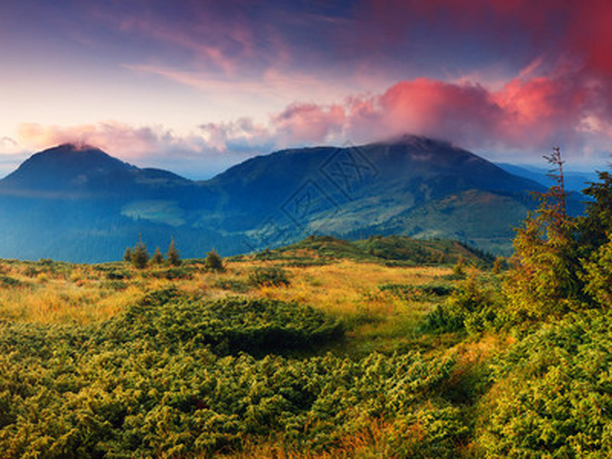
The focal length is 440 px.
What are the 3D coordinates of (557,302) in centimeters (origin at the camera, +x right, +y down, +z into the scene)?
(601, 176, 1084)

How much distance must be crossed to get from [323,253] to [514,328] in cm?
6835

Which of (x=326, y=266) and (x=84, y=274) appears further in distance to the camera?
(x=326, y=266)

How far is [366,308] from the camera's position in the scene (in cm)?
1917

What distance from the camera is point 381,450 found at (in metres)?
6.54

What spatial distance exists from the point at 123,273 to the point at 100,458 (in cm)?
2664

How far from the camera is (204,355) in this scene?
11.8 m

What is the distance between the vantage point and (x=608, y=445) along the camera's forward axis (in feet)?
18.0

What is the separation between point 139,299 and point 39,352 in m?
7.36

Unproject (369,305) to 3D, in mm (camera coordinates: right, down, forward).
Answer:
(2811, 3432, 20010)

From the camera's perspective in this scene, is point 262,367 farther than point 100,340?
No

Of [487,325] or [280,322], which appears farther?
[280,322]

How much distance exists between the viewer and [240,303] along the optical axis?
17.5m

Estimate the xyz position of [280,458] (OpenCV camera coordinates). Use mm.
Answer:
(-407, 3558, 6845)

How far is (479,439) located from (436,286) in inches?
813

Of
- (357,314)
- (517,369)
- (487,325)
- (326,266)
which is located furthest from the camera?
(326,266)

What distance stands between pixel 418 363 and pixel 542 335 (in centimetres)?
255

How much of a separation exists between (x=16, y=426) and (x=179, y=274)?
24207mm

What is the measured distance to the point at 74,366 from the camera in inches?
409

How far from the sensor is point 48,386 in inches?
360

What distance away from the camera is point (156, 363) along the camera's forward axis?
1091 centimetres

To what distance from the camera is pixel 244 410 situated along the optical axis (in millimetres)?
8549

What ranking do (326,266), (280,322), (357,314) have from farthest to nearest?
(326,266) > (357,314) > (280,322)
